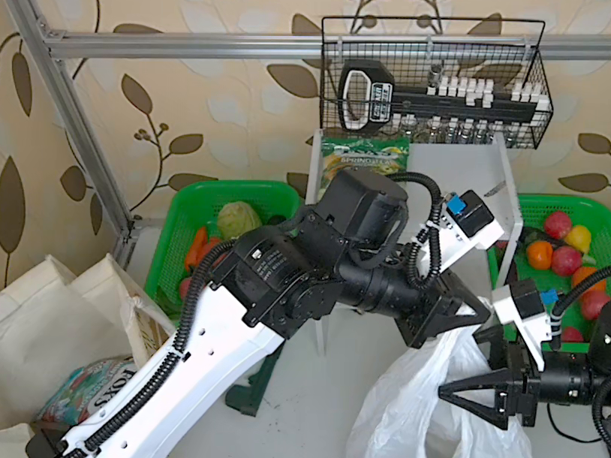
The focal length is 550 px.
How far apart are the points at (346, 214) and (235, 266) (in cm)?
9.8
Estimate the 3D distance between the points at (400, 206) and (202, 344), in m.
0.197
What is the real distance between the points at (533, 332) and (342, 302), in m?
0.217
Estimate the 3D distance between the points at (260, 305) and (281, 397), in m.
0.580
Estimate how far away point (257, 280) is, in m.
0.430
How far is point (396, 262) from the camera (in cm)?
51.7
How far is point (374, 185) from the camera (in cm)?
44.5
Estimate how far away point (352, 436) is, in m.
0.784
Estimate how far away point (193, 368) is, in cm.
42.0
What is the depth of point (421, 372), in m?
0.587
